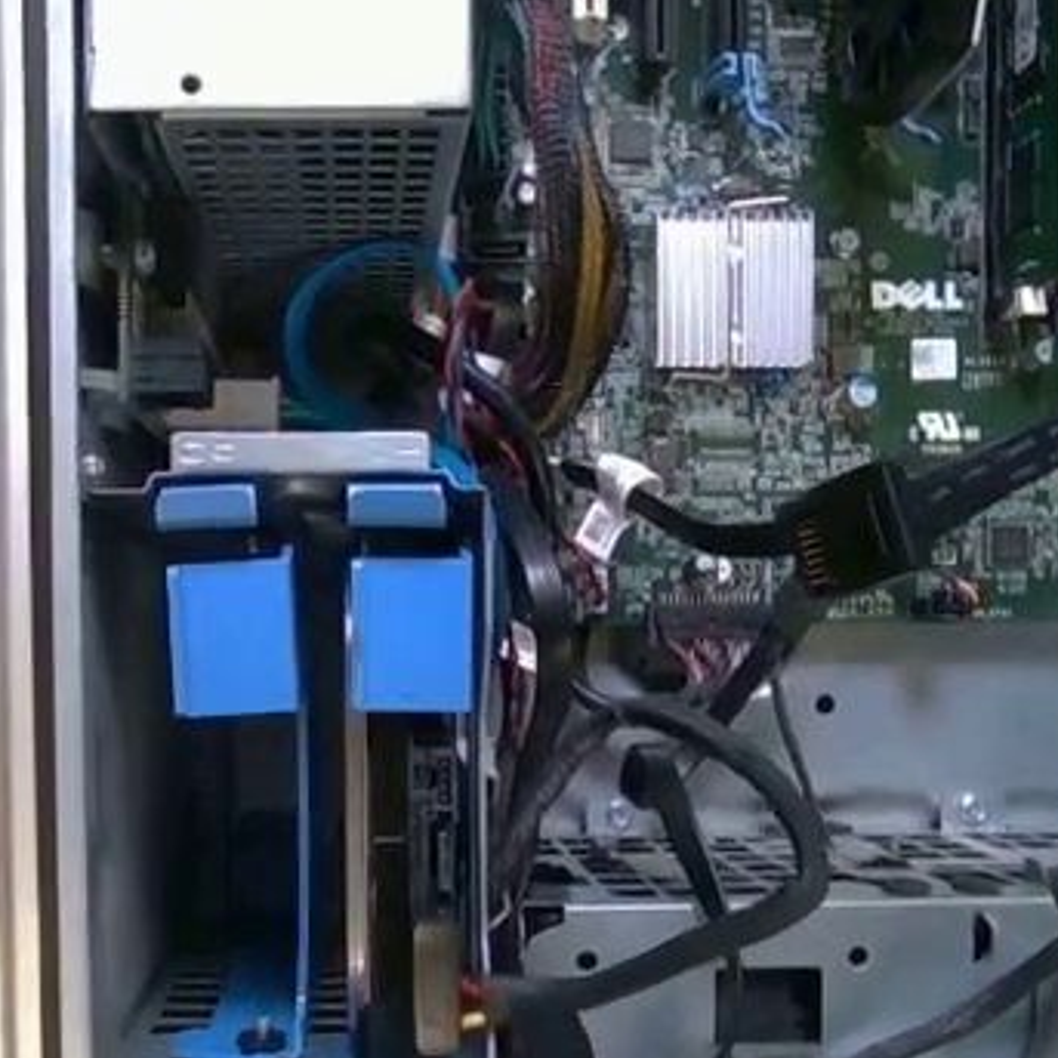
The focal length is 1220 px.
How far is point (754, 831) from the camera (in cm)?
35.6
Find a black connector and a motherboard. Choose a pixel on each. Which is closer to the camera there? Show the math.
Black connector: at (862, 538), depth ≈ 14.4 cm
Motherboard: at (976, 208), depth ≈ 33.9 cm
Compare the depths: 14.4 < 33.9
Closer to the camera: black connector
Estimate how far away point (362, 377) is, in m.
0.278
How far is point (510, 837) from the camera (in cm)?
23.0
